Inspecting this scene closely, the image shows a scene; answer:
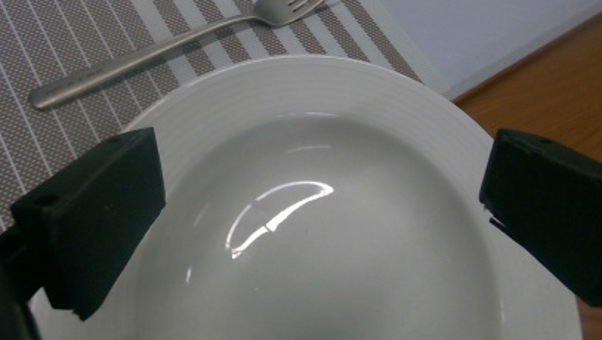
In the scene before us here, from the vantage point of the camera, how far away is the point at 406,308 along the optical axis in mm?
155

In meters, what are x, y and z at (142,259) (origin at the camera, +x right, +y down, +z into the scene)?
(-0.063, 0.036, 0.128)

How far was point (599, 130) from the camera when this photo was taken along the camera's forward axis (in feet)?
0.700

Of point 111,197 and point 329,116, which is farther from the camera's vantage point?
point 329,116

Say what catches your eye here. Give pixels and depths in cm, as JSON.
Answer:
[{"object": "white deep plate", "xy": [329, 213], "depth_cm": 16.4}, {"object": "metal fork", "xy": [159, 46], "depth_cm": 18.1}]

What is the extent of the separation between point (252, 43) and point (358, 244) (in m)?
0.133

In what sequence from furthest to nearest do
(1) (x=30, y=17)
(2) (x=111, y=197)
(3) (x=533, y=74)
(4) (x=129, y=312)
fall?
(3) (x=533, y=74), (1) (x=30, y=17), (4) (x=129, y=312), (2) (x=111, y=197)

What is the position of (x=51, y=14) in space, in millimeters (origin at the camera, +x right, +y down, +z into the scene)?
(-141, -88, 179)

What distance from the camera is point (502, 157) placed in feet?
0.262

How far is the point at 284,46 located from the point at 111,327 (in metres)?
0.167

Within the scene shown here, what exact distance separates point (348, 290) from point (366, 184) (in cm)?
5.4

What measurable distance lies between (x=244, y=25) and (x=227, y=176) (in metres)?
0.103

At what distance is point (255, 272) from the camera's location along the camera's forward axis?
14.9 cm

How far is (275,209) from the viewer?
160 mm

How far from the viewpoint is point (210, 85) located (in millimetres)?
141

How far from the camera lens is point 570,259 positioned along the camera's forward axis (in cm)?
6.8

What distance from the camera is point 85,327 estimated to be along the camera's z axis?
0.373ft

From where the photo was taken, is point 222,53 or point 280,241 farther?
point 222,53
